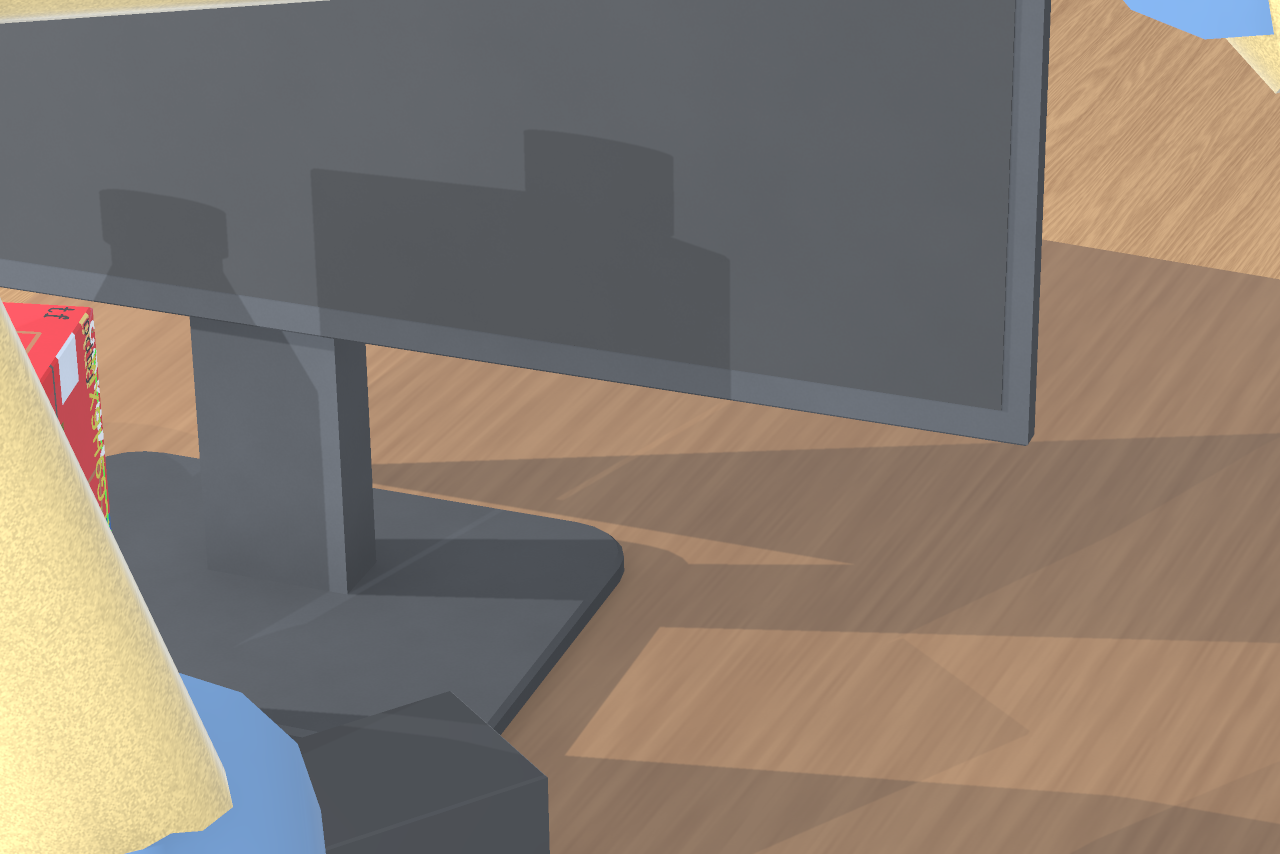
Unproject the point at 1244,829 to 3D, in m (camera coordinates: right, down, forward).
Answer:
(0.194, 0.129, 1.231)

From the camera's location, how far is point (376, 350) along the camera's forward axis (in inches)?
61.32

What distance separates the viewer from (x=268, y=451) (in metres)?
1.34

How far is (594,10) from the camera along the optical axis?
3.966ft

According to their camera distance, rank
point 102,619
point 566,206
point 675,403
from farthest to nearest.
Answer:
point 675,403, point 566,206, point 102,619

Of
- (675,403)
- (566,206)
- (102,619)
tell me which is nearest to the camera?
(102,619)

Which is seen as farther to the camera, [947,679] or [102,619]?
[947,679]

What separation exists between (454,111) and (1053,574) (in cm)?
29.6

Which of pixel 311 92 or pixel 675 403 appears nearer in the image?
pixel 311 92

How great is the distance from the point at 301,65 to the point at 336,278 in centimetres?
7.6

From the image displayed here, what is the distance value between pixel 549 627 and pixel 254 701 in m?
0.11

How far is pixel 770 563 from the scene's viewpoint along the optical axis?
1.39 meters

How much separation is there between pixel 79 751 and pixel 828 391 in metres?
0.42

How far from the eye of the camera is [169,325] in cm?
158.1

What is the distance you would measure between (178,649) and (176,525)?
9.1 cm

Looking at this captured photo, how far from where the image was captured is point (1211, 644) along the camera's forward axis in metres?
1.34

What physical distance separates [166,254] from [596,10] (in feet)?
0.63

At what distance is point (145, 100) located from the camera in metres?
1.28

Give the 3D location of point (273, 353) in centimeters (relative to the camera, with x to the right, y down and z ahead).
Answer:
(-12.7, -2.5, 132.2)

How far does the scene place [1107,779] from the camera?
4.131 feet

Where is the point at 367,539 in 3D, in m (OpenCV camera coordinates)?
(-0.097, 0.040, 1.366)

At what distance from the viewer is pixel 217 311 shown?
1.31 m

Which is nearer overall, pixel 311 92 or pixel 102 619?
pixel 102 619
